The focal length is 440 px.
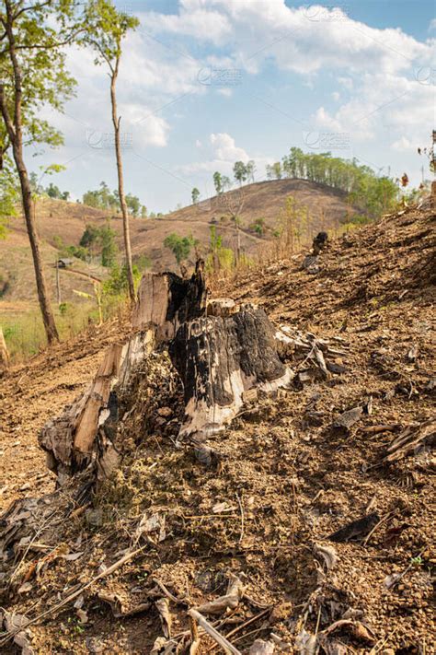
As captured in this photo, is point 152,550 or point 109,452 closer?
point 152,550

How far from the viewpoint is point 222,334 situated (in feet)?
8.77

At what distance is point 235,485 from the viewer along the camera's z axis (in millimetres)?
1957

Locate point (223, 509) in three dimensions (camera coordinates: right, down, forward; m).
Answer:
(0.03, 0.77, 1.85)

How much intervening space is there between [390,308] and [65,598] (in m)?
2.97

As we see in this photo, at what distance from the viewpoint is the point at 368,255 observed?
5.41m

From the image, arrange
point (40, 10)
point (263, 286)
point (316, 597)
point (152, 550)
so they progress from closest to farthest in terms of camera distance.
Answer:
point (316, 597) < point (152, 550) < point (263, 286) < point (40, 10)

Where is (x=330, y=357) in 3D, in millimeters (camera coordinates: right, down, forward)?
(703, 189, 2732)

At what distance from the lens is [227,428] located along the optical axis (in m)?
2.31

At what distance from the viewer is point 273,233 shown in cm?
1114

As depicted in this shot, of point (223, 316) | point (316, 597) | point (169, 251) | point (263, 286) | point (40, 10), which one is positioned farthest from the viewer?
point (169, 251)

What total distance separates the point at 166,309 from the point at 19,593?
5.74 feet

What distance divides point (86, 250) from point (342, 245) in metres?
56.6

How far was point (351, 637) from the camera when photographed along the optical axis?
128 cm

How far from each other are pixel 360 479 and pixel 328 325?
6.54 feet

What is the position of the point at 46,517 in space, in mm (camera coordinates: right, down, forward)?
(-894, 987, 2281)

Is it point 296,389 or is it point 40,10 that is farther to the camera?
point 40,10

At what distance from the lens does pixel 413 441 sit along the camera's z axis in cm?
189

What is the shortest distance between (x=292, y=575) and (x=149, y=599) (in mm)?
532

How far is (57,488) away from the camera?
2.59m

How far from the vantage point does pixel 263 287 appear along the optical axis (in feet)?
21.0

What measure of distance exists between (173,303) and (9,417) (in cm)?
383

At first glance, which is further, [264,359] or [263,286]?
[263,286]
